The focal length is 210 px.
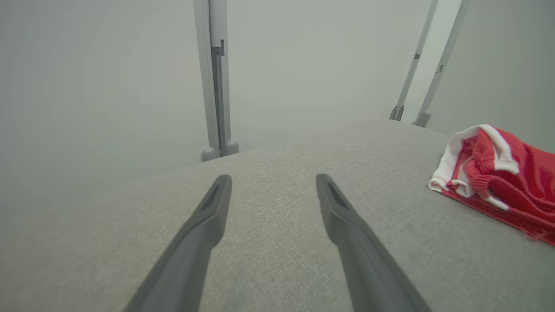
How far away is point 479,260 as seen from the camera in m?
0.18

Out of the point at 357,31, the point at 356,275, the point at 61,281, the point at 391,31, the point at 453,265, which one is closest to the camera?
the point at 356,275

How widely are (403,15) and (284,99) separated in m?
0.62

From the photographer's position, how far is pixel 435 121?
1042mm

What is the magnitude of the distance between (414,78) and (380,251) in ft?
4.07

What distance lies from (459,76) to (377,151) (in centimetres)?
90.0

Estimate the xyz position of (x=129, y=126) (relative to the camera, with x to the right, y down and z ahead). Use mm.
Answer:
(-304, -53, 437)

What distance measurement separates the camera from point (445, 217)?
0.22m

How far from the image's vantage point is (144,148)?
0.47 metres

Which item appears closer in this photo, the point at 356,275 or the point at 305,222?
the point at 356,275

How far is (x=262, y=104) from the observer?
0.63 meters

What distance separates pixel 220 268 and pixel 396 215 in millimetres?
179

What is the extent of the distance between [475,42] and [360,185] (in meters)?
1.02

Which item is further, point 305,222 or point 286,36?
point 286,36

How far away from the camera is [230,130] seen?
23.98 inches

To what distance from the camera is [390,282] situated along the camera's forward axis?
2.17 inches

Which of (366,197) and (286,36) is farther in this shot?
(286,36)

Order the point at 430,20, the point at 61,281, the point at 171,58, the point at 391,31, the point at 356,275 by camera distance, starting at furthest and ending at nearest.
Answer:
the point at 430,20 → the point at 391,31 → the point at 171,58 → the point at 61,281 → the point at 356,275

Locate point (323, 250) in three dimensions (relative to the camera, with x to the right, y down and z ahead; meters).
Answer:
(0.039, 0.082, 0.180)

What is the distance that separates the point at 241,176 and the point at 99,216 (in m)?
0.15

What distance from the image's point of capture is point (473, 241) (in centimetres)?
19.6

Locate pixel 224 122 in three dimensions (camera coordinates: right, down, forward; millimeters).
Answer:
(-143, -80, 583)

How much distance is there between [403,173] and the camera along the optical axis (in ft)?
0.99
